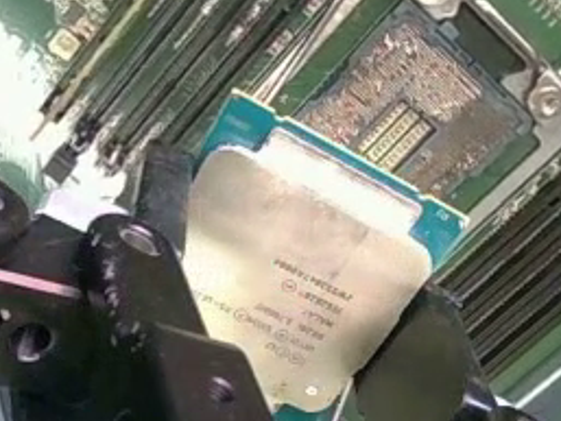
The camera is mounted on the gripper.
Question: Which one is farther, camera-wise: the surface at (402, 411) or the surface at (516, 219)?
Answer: surface at (516, 219)

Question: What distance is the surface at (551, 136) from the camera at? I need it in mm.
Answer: 253

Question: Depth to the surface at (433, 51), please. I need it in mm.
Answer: 242

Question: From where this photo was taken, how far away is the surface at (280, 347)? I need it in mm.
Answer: 150

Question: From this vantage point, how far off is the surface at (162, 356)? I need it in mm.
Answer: 84

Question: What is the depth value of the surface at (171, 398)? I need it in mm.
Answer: 79

